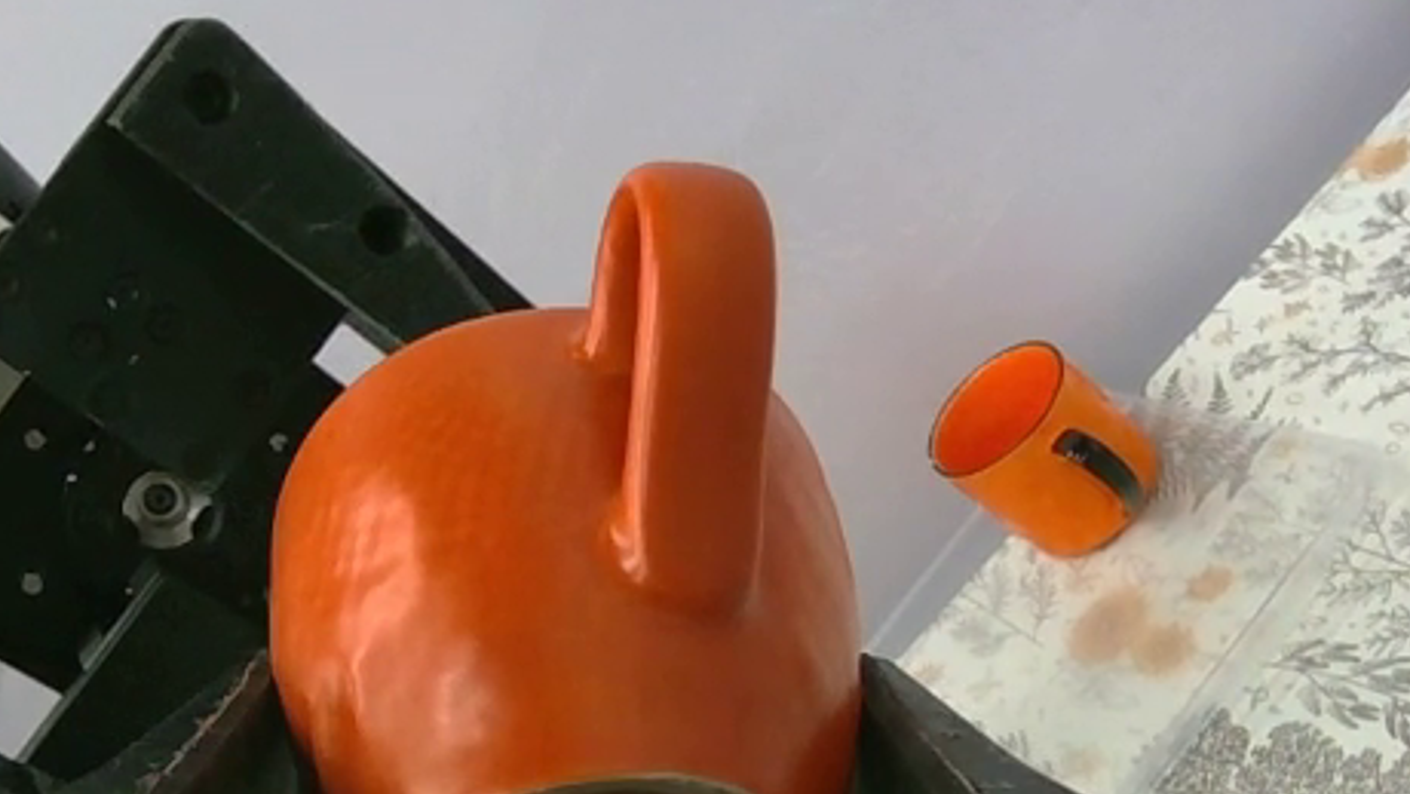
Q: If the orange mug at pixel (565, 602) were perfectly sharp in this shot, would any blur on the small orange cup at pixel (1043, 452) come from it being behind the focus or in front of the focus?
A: behind the focus
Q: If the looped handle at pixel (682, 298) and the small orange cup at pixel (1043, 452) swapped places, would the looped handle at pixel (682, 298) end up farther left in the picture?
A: no
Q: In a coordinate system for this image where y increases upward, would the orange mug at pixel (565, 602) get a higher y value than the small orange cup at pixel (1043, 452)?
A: no
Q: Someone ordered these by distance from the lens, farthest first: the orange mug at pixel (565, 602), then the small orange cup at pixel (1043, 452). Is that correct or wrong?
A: wrong
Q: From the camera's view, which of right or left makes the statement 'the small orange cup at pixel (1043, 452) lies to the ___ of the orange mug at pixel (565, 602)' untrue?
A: left
